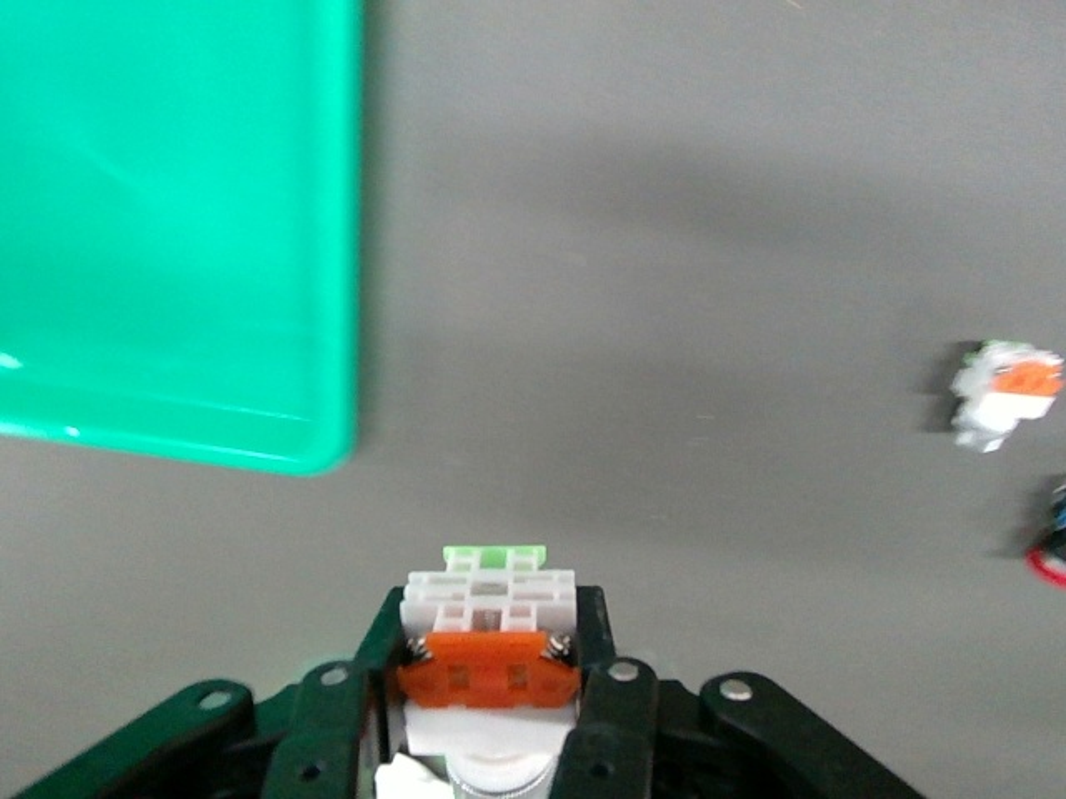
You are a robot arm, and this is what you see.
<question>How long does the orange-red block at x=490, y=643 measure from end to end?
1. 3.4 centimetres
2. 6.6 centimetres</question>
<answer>1</answer>
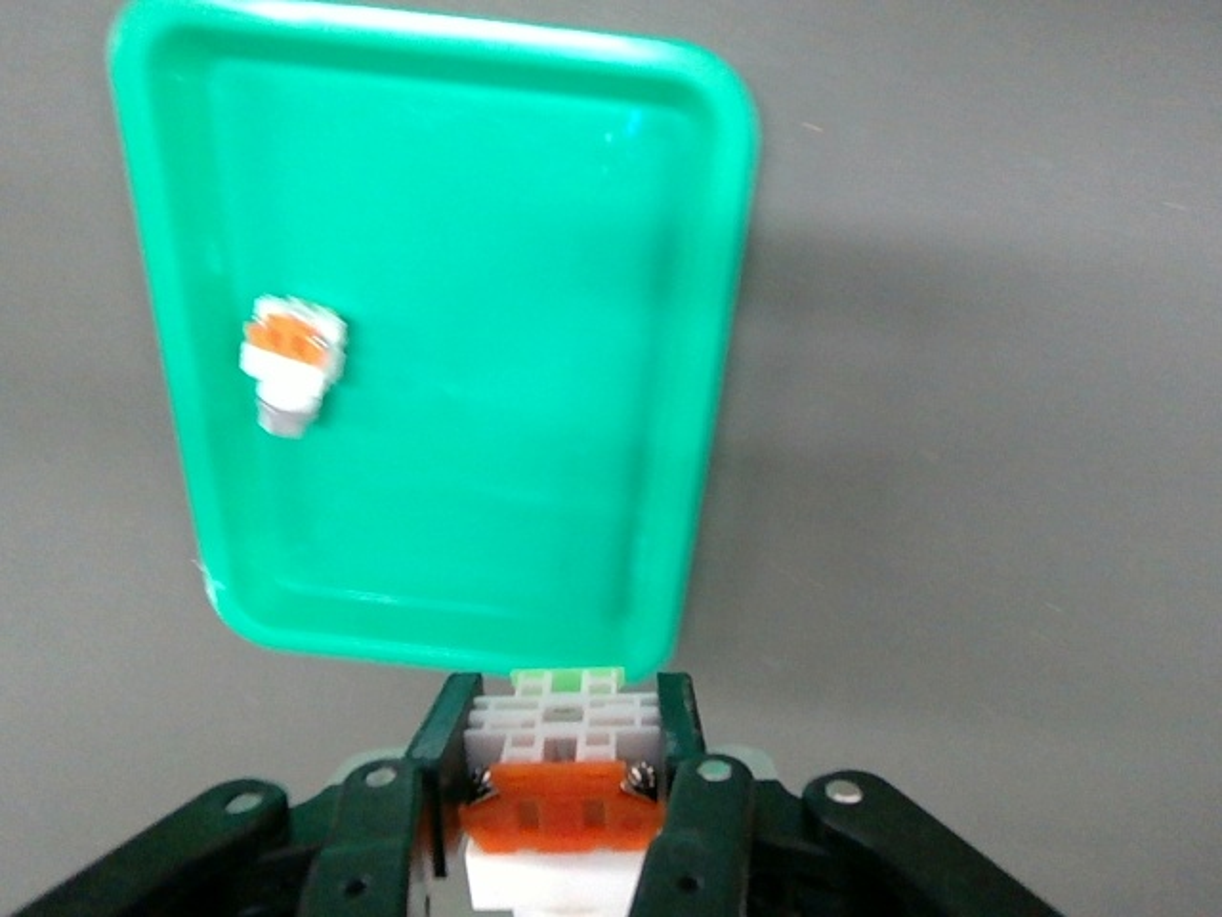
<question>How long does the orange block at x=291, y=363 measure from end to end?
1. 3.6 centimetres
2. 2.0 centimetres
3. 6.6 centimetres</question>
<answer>3</answer>
